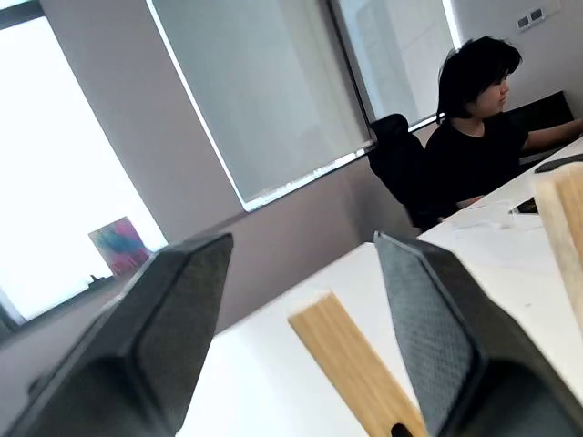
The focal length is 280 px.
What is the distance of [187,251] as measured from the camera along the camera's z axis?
0.238 ft

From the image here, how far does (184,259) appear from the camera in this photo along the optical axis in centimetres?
7.0

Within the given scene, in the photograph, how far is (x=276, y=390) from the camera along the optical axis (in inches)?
18.53

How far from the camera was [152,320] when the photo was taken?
0.059 metres

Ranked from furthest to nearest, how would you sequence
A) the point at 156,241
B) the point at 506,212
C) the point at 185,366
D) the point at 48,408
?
the point at 156,241
the point at 506,212
the point at 185,366
the point at 48,408

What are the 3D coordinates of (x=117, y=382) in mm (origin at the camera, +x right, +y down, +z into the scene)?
(-35, 30, 55)

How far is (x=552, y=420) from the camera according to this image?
4.3 centimetres

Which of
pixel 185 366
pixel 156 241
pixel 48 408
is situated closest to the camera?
pixel 48 408

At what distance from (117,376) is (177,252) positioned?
1.16 inches

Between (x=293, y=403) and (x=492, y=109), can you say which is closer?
(x=293, y=403)

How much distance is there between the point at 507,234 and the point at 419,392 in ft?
2.083

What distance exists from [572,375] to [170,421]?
0.384 metres

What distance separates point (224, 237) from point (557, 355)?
396 millimetres

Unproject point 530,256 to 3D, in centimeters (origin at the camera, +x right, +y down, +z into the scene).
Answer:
(40.0, 4.0, 46.7)

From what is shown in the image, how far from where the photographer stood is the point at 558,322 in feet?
1.087

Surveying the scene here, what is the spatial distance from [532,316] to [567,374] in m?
0.097

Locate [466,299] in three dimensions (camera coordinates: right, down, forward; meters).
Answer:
(0.037, 0.015, 0.060)

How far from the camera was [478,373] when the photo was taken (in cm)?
5.2

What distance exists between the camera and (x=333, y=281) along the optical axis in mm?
740

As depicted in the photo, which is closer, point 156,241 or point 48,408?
point 48,408

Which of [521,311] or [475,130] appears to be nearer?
[521,311]

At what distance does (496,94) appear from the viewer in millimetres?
923

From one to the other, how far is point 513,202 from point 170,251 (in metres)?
0.838
